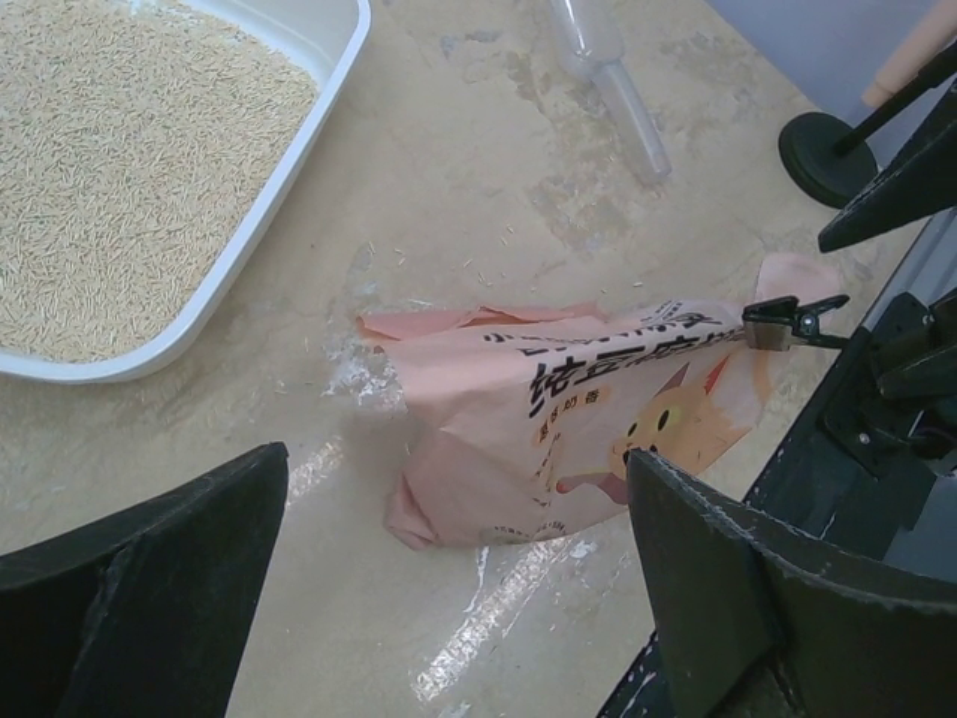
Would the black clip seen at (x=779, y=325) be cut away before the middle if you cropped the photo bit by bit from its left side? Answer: no
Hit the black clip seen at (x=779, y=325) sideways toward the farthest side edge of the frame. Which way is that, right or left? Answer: left
